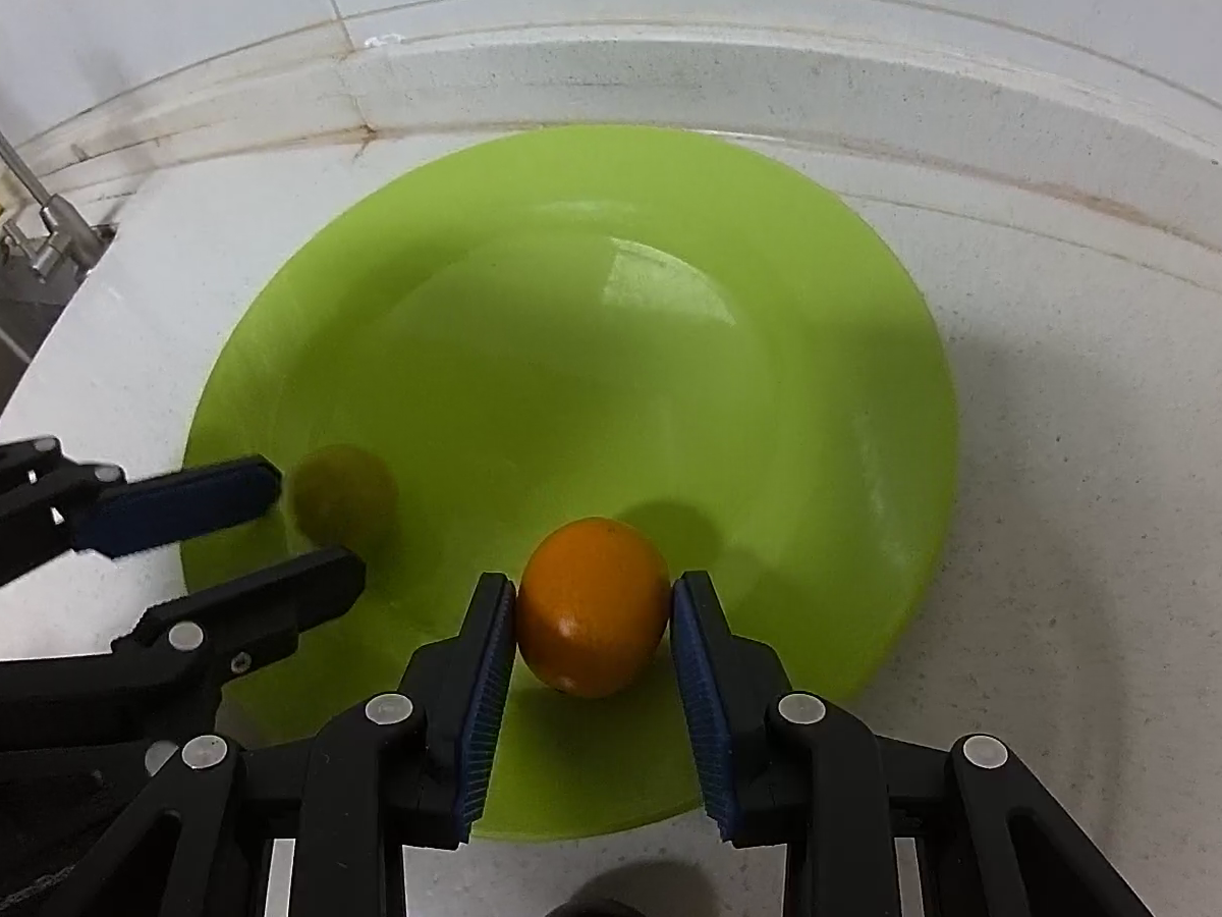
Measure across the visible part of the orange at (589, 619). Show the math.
Real span ≈ 3.3 cm
Endpoints: (571, 693), (614, 521)
Span in pixels = √((614 - 571)² + (693 - 521)²) = 177 px
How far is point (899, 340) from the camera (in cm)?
14.3
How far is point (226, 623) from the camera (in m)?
0.10
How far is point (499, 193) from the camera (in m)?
0.20
